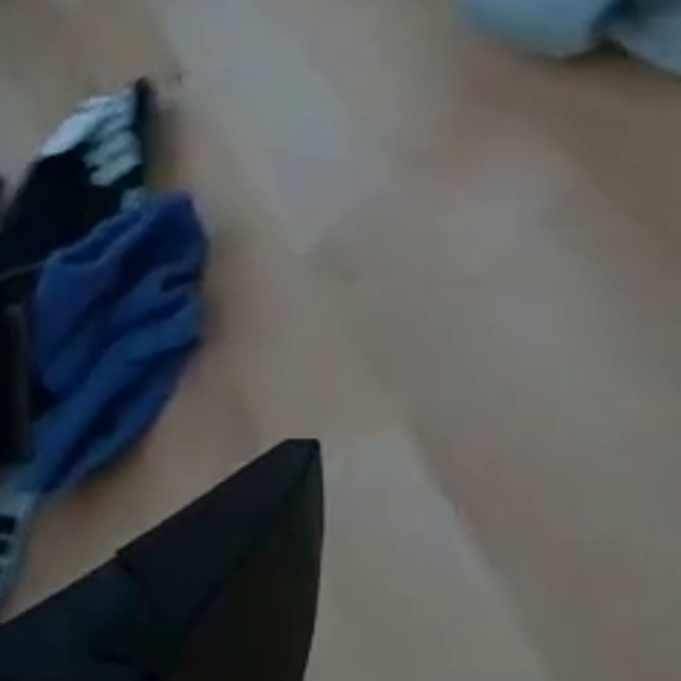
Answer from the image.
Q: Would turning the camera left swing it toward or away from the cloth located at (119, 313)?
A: Toward
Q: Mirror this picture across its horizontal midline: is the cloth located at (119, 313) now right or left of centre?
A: Left
